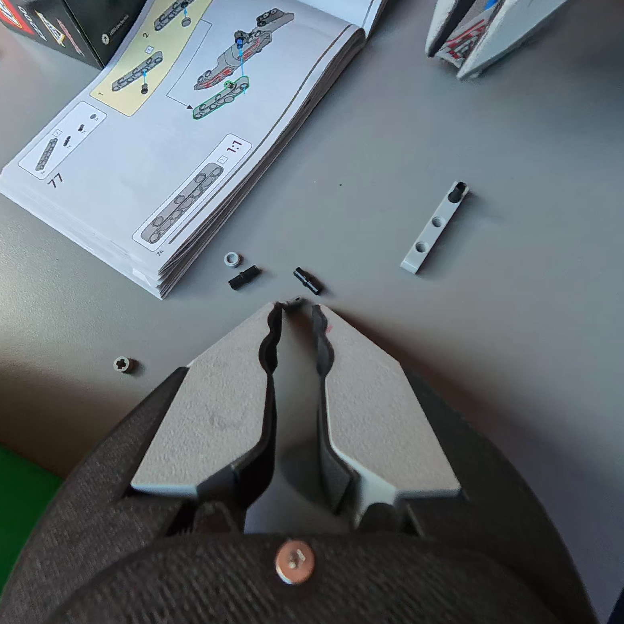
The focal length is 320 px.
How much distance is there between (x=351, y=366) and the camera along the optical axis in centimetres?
9.6

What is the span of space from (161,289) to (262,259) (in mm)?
53

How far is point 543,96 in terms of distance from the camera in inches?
7.79

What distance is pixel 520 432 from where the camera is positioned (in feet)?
0.455

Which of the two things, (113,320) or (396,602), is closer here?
(396,602)

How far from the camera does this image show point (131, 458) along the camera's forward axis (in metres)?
0.065

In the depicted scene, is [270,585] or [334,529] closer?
[270,585]

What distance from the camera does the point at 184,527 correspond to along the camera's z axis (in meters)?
0.057

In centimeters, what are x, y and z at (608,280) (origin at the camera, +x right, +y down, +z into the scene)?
(14.0, -1.3, 16.1)

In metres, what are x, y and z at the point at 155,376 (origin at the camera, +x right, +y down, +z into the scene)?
(-0.074, 0.031, 0.147)

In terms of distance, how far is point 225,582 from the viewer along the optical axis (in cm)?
4.4

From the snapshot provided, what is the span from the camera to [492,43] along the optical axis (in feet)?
0.476

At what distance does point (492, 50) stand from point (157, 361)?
7.81 inches

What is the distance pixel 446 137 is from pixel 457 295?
0.307 ft

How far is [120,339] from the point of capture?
0.153 meters

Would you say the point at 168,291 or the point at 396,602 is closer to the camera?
the point at 396,602

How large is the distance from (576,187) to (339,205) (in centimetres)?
12.2

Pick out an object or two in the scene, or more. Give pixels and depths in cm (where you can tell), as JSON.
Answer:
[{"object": "black set box", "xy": [60, 2], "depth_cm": 17.5}, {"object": "grey ring", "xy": [232, 259]}, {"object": "grey bush", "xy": [123, 365], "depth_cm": 14.9}, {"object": "small black pin", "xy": [294, 302], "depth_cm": 15.6}, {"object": "light grey three-hole beam", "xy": [434, 226], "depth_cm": 16.7}, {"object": "open instruction booklet", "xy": [172, 118], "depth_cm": 19.0}]
